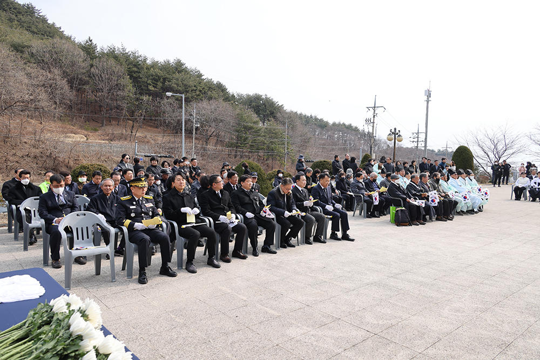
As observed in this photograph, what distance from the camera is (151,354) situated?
2.99 meters

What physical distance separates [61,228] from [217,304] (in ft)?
8.83

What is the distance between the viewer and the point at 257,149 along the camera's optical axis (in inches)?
1506

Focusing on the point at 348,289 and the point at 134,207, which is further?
the point at 134,207

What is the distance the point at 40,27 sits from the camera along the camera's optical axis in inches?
1484

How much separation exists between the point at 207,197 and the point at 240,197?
88 cm

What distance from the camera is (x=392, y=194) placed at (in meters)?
10.5

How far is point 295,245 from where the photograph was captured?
7.41 metres

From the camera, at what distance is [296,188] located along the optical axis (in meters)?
7.88

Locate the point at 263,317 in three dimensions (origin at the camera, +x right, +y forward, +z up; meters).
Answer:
(-0.07, 3.77, -1.50)

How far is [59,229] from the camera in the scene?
16.5 feet

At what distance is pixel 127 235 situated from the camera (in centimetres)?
517

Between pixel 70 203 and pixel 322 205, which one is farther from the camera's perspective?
pixel 322 205

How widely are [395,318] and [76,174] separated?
11.3 m

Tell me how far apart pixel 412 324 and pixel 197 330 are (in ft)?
7.36

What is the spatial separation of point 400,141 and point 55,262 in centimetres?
2337

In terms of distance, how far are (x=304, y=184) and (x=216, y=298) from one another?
3.99m

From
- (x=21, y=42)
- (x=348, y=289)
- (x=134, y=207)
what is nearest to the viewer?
(x=348, y=289)

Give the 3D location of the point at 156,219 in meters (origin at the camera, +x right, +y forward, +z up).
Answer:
(-1.75, 5.36, -0.62)

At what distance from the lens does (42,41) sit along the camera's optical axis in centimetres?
3388

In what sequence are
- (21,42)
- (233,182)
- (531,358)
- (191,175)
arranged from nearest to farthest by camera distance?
(531,358) < (233,182) < (191,175) < (21,42)

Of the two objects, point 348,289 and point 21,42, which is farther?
point 21,42

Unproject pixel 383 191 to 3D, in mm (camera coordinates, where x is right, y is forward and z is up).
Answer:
(3793, 11555, -396)
